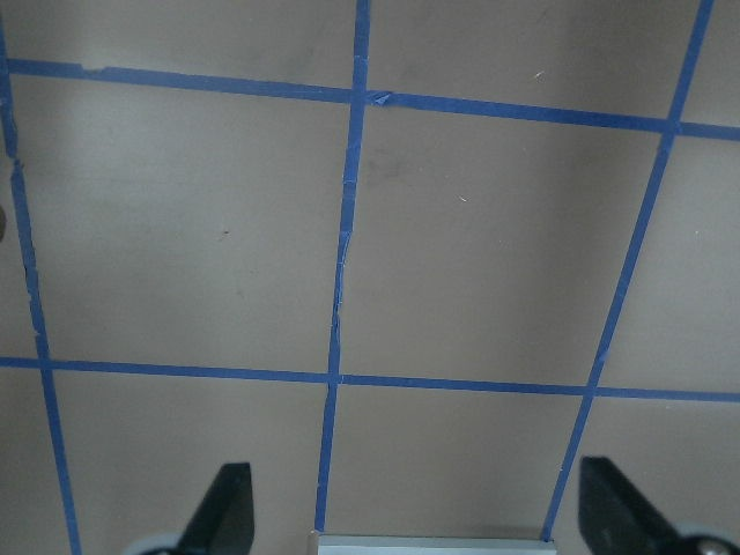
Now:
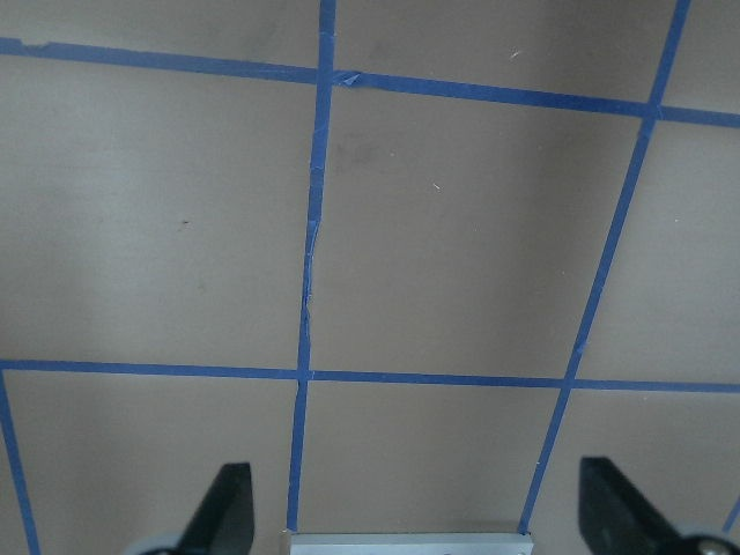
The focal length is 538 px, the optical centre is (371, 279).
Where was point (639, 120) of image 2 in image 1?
[659, 136]
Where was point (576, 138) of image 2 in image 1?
[597, 153]
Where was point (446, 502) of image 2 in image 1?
[470, 507]
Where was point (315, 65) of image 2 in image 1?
[349, 86]
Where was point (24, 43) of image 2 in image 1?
[84, 67]
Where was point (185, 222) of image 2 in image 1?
[225, 232]
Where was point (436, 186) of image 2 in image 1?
[462, 199]
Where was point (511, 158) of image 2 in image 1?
[534, 173]
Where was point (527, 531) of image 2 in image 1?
[550, 538]
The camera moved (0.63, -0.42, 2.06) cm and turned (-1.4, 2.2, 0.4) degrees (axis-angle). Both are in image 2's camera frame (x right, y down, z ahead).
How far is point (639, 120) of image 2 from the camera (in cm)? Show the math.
Match in image 1: (659, 136)
Lens distortion: small
With the camera's turn undone = (659, 136) rotated by (1.4, -2.2, -0.4) degrees = (634, 123)
Disparity in x = 634 − 639 = -5 px, too small to triangulate
Estimated depth ≈ 38.9 cm
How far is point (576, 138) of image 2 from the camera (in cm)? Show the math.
Match in image 1: (597, 153)
Lens distortion: small
With the camera's turn undone = (597, 153) rotated by (1.4, -2.2, -0.4) degrees = (573, 140)
Disparity in x = 573 − 576 = -3 px, too small to triangulate
Estimated depth ≈ 39.0 cm
